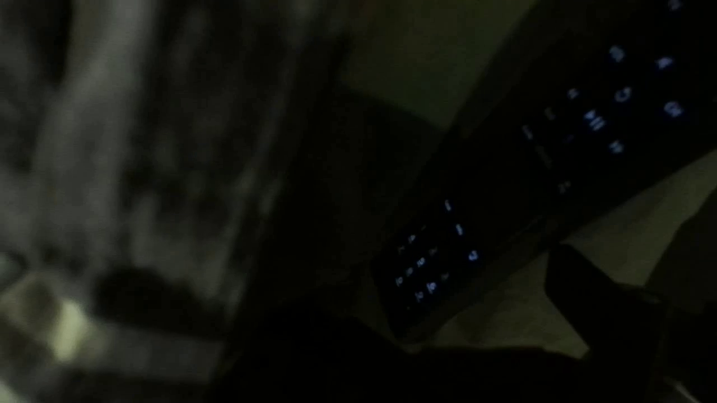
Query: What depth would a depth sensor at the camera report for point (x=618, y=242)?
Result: 0.170 metres, roughly.
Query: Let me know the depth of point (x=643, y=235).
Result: Estimated at 0.170 metres.
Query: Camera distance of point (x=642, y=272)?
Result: Somewhere near 0.182 metres.
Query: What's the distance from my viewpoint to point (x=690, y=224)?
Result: Maybe 0.195 metres.
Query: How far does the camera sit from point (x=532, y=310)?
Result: 0.182 metres.
